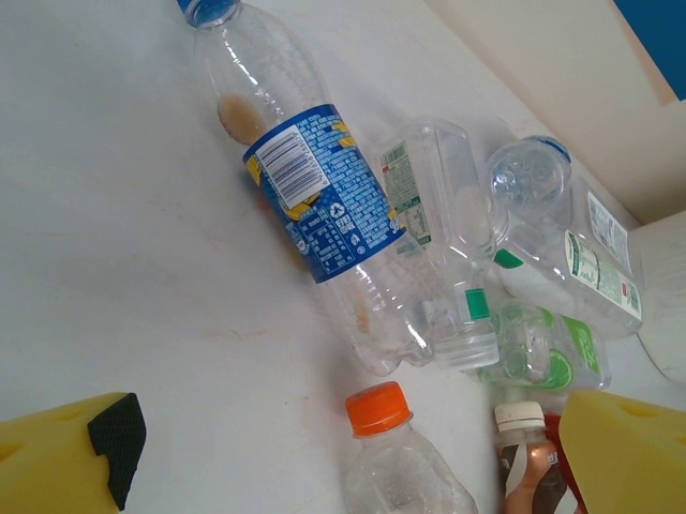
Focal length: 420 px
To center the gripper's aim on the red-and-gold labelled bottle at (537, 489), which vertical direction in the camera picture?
Down, in the image.
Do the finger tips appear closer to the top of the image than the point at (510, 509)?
Yes.
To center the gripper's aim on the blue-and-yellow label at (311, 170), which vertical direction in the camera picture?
Up, in the image.
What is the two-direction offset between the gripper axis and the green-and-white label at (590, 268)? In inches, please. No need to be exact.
Move 8 in to the right and 3 in down.
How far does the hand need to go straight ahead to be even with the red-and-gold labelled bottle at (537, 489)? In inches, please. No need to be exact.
4 in or so.
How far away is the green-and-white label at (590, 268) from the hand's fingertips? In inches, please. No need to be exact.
Close to 12 in.
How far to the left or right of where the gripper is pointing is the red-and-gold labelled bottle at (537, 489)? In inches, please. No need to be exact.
5 in to the right.
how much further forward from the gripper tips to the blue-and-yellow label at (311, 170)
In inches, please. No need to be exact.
That'd be 5 in.
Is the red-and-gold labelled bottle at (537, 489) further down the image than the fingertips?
Yes.
